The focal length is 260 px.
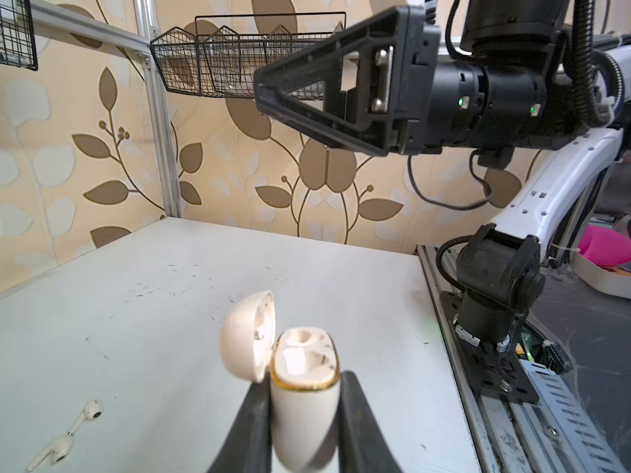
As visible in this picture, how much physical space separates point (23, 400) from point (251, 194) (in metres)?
0.576

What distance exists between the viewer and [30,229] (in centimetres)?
47.1

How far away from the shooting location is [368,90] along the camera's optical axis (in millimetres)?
148

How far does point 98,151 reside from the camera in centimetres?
57.8

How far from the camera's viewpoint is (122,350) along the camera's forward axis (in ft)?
1.098

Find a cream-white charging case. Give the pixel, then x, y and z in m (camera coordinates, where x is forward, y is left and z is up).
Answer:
(305, 393), at (0.071, 0.003, -0.040)

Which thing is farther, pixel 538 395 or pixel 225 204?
pixel 225 204

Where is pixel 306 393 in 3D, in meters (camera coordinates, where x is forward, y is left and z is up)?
(0.071, 0.002, -0.040)

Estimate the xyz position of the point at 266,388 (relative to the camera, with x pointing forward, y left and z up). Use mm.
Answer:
(81, 15, -44)

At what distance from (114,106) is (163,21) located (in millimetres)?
239

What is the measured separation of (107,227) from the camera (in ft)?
2.016

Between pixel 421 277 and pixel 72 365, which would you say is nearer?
pixel 72 365

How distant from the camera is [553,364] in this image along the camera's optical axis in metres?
0.368

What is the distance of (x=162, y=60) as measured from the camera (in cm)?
64.8

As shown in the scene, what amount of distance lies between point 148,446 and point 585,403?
18.62 inches

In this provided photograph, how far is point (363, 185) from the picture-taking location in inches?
26.82

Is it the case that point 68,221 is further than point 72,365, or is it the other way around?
point 68,221

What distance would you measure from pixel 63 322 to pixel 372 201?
0.637 meters
